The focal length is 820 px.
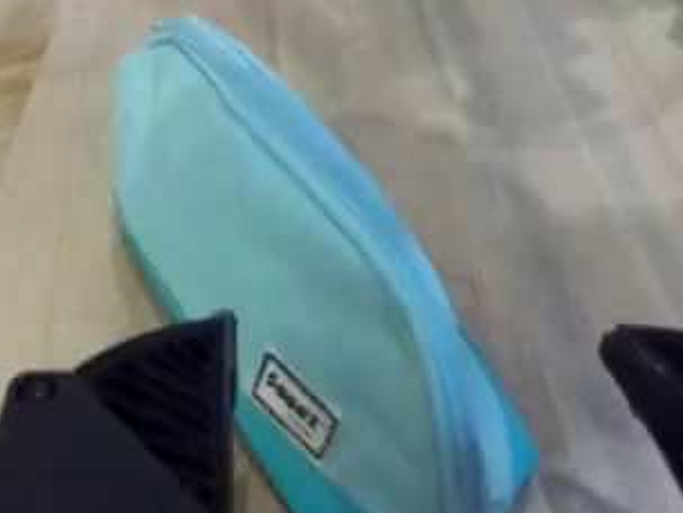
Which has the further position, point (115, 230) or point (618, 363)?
point (115, 230)

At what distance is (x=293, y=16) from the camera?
50.5 centimetres

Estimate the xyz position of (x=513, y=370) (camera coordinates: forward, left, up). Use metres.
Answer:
(0.304, -0.061, -0.041)

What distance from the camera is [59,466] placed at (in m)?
0.135

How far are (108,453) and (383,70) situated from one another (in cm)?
35.2

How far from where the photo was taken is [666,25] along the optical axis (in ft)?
1.609

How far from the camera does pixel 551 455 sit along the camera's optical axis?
10.92 inches

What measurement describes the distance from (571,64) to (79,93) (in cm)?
26.7

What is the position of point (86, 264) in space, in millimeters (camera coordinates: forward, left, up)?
(343, 110, -3)

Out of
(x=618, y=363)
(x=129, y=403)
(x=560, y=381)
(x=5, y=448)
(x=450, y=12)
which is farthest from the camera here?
(x=450, y=12)

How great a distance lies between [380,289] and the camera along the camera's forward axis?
0.696ft

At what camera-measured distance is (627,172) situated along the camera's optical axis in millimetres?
392

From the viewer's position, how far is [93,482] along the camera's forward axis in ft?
0.436

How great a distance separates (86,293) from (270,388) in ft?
0.431

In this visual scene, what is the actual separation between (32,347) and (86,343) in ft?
0.070

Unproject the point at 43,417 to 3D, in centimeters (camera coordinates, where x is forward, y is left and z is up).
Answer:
(14.5, 5.5, -3.0)

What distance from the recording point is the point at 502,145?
406 mm

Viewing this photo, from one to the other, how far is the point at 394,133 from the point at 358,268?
209 mm

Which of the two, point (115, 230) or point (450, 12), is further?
point (450, 12)

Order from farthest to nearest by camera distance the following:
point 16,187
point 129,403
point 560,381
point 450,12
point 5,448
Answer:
point 450,12, point 16,187, point 560,381, point 129,403, point 5,448

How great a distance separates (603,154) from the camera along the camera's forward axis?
0.402 meters

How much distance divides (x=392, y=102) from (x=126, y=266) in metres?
0.172

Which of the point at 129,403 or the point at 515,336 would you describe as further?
the point at 515,336
